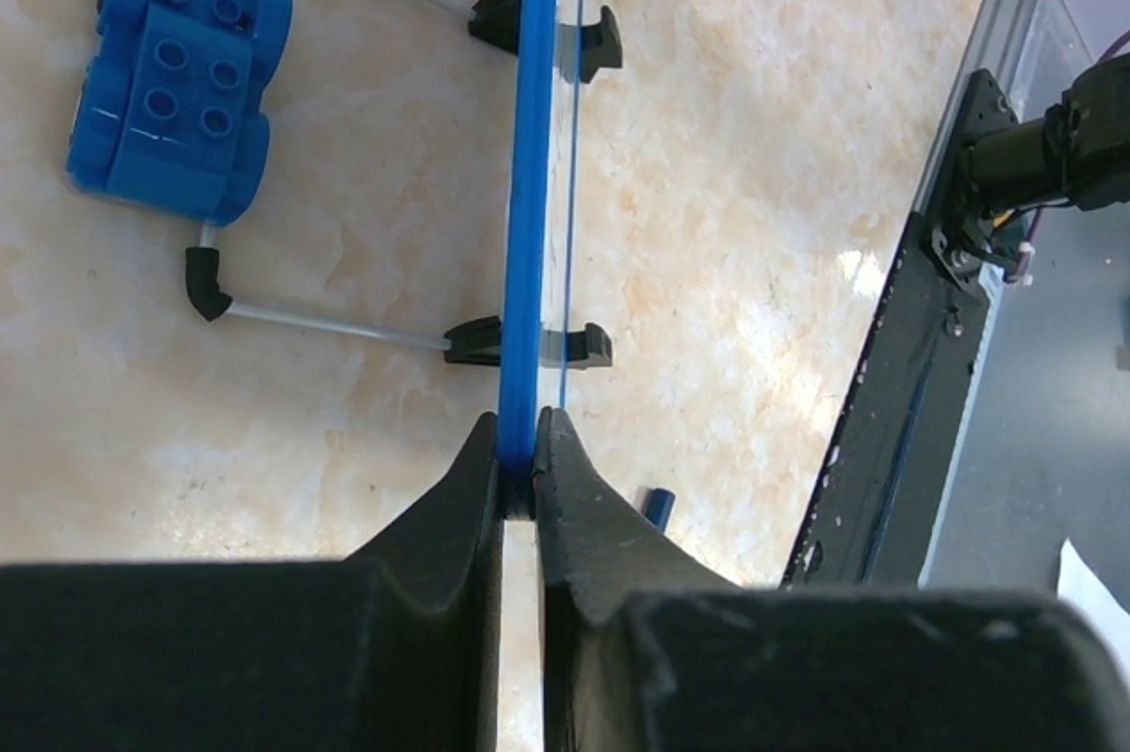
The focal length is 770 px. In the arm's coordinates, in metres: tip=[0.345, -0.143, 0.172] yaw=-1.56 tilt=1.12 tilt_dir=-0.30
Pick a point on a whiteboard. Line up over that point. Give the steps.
Whiteboard: pixel (526, 170)
Where the gripper would land: (289, 442)
Error right in the image ≈ -0.017 m (as if seen from straight overhead; perspective puts the point's pixel right of the landing spot)
Error up in the image ≈ 0.040 m
Image right, in the arm's axes = (cos(yaw), sin(yaw)) = (cos(-1.56), sin(-1.56)) = (0.011, -1.000)
Image up, in the arm's axes = (-sin(yaw), cos(yaw)) = (1.000, 0.011)
Move = error right × image right + error up × image up = -0.017 × (0.011, -1.000) + 0.040 × (1.000, 0.011) = (0.040, 0.017) m
Goal = tip + move = (0.345, -0.143) + (0.040, 0.017) = (0.385, -0.126) m
Length of the move = √(0.040² + 0.017²) = 0.043 m
Lined up before moving (within 0.02 m)? 0.043 ≥ 0.02, so no
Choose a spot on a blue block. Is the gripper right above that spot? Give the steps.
Blue block: pixel (177, 72)
Where the gripper would land: (289, 442)
Error right in the image ≈ -0.053 m
Error up in the image ≈ 0.112 m
Image right, in the arm's axes = (cos(yaw), sin(yaw)) = (cos(-1.56), sin(-1.56)) = (0.011, -1.000)
Image up, in the arm's axes = (-sin(yaw), cos(yaw)) = (1.000, 0.011)
Move = error right × image right + error up × image up = -0.053 × (0.011, -1.000) + 0.112 × (1.000, 0.011) = (0.111, 0.054) m
Goal = tip + move = (0.345, -0.143) + (0.111, 0.054) = (0.456, -0.089) m
Length of the move = √(0.111² + 0.054²) = 0.123 m
Lined up (within 0.02 m)? 0.123 ≥ 0.02, so no
